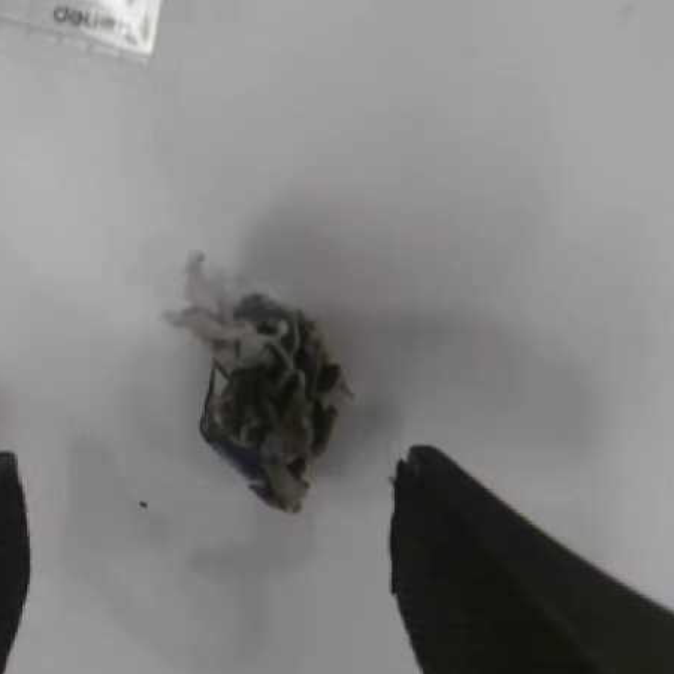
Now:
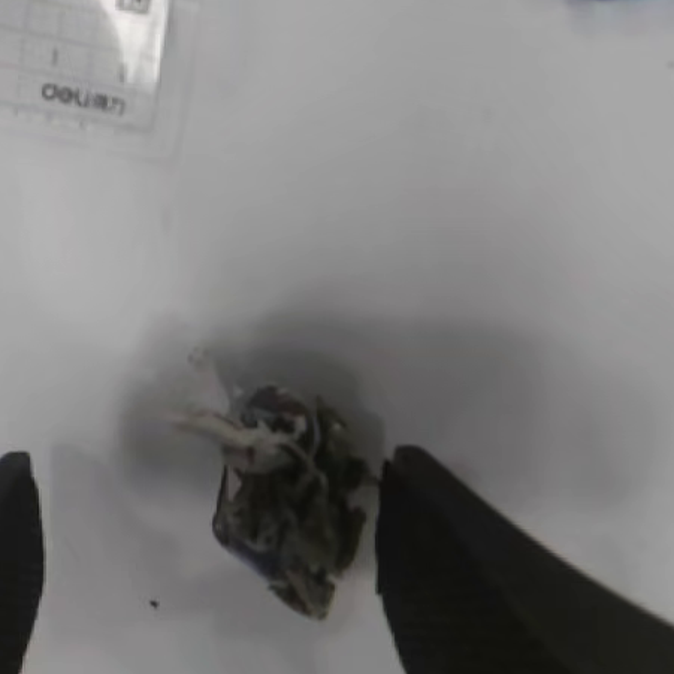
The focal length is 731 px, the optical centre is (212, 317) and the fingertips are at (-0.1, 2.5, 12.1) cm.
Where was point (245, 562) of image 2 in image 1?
[228, 461]
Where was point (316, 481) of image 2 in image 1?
[295, 378]
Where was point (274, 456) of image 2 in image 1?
[258, 351]
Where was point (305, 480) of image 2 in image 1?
[285, 376]
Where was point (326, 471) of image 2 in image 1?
[304, 370]
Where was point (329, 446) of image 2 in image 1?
[307, 349]
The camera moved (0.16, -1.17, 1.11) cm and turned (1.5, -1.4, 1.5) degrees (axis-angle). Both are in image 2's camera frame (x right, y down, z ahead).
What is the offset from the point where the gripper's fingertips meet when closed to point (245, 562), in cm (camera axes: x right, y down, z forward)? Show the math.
Match in image 1: (228, 461)
Lens distortion: small
With the camera's turn undone = (228, 461) rotated by (-1.5, 1.4, -1.5) degrees = (250, 480)
Shift in y = 480 − 562 = -82 px
Pixels from centre = 480 − 317 = 163 px
Depth = (focal length × move down − pixels from centre × move ahead) / shift = (731 × (-1.17) − 163 × 1.11) / (-82) = (-855.27 − 180.93) / (-82) = -1036.2 / (-82) = 12.6 cm
Right of the camera = (x − centre x) × depth / focal length = (245 − 212) × 12.6 / 731 = 0.6 cm
Down from the camera = (y − centre y) × depth / focal length = (562 − 317) × 12.6 / 731 = 4.2 cm
Offset = (right, down, depth) − fingertips = (0.6, 4.2, 12.6) − (-0.1, 2.5, 12.1) = (0.7, 1.7, 0.5) cm
Between the fingers? maybe
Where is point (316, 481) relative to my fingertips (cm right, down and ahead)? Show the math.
Match in image 1: (295, 378)
Lens distortion: small
With the camera's turn undone = (295, 378) rotated by (-1.5, 1.4, -1.5) degrees = (315, 395)
Shift in y = 395 − 481 = -86 px
Pixels from centre = 395 − 317 = 78 px
Depth = (focal length × move down − pixels from centre × move ahead) / shift = (731 × (-1.17) − 78 × 1.11) / (-86) = (-855.27 − 86.58) / (-86) = -941.85 / (-86) = 11.0 cm
Right of the camera = (x − centre x) × depth / focal length = (316 − 212) × 11.0 / 731 = 1.6 cm
Down from the camera = (y − centre y) × depth / focal length = (481 − 317) × 11.0 / 731 = 2.5 cm
Offset = (right, down, depth) − fingertips = (1.6, 2.5, 11.0) − (-0.1, 2.5, 12.1) = (1.7, 0.0, -1.1) cm
Between the fingers? yes
